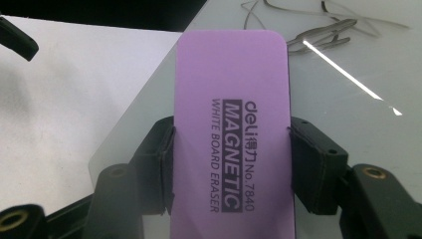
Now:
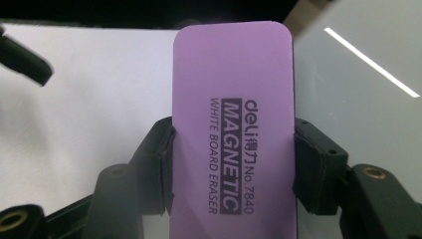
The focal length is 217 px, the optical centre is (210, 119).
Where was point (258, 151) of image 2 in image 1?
moved
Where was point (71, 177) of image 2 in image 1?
[47, 134]
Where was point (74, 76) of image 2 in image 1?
[56, 59]
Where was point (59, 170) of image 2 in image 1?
[37, 128]
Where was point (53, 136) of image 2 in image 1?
[33, 103]
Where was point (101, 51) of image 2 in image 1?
[82, 42]
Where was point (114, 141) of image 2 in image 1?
[88, 111]
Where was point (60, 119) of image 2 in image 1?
[41, 91]
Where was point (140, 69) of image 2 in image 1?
[117, 58]
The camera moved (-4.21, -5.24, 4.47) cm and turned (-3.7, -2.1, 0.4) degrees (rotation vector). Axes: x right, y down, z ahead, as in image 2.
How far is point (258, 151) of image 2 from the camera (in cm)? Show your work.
Match in image 1: it moved, so can't triangulate
Depth ~ 8.6 cm
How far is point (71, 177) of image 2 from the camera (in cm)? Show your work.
Match in image 1: (47, 134)
Lens distortion: small
With the camera's turn undone = (47, 134) rotated by (3.7, 2.1, -0.4) degrees = (60, 121)
Shift in y = 121 - 177 = -56 px
Pixels from centre = 121 - 119 = 2 px
Depth = (focal length * move down - pixels from centre * move ahead) / shift = (217 * (-5.24) - 2 * 4.47) / (-56) = (-1137.08 - 8.94) / (-56) = -1146.02 / (-56) = 20.5 cm
